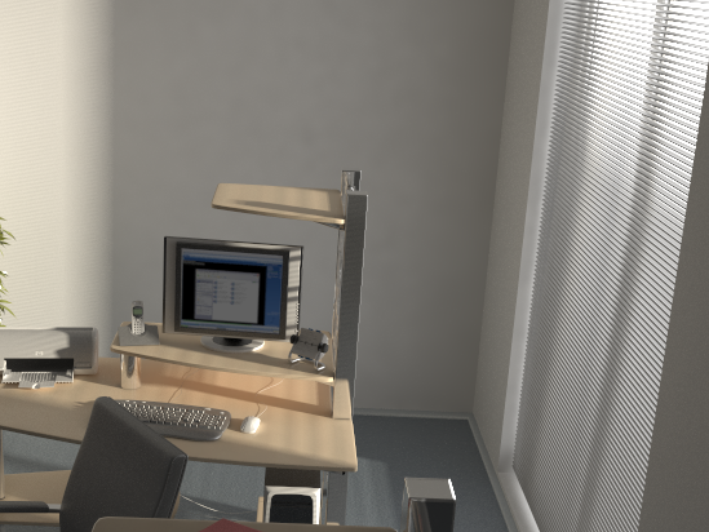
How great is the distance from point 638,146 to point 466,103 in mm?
2062

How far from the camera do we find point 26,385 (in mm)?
4232

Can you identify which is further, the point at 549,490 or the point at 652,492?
the point at 549,490

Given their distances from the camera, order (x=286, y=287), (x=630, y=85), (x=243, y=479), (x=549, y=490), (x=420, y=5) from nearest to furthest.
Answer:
(x=630, y=85)
(x=286, y=287)
(x=549, y=490)
(x=243, y=479)
(x=420, y=5)

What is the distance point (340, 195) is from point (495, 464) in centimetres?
181

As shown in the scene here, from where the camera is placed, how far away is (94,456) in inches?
130

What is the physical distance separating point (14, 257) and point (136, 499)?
3.08m

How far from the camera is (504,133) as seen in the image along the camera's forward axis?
5734 millimetres

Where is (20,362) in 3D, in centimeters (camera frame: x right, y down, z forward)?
(-129, 37, 440)

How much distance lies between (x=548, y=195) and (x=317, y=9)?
1.54 meters

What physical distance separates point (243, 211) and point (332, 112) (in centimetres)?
183

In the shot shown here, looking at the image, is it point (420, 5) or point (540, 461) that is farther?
point (420, 5)

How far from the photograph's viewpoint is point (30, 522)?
4185 mm

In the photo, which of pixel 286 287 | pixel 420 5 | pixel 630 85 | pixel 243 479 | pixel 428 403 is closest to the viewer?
pixel 630 85

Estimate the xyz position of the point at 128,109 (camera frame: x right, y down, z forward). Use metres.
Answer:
(-1.12, -0.78, 5.70)

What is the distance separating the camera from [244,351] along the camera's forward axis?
432 cm

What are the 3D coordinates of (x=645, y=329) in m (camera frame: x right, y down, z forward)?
(0.90, 0.20, 3.53)

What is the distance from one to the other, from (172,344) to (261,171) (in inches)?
65.3

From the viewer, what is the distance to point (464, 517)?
5.06 m

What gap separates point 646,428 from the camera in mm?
3485

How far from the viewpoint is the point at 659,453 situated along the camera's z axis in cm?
316

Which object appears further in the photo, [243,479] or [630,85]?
[243,479]

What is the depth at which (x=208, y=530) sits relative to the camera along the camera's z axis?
5.47 feet
